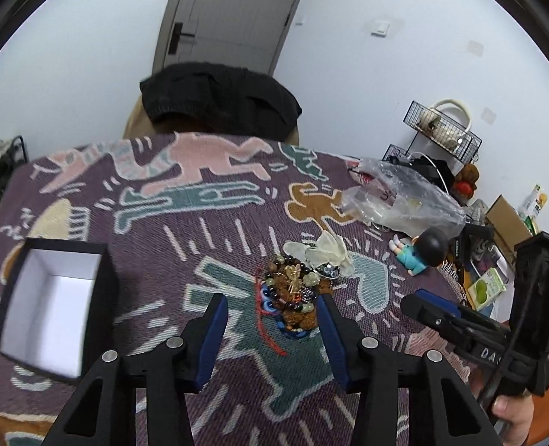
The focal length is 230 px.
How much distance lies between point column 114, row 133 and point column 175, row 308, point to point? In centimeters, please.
162.7

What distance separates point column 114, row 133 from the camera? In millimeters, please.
1229

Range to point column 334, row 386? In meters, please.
0.171

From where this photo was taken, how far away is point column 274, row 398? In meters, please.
0.153

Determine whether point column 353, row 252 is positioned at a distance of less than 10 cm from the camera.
Nope.

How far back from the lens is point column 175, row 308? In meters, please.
0.192

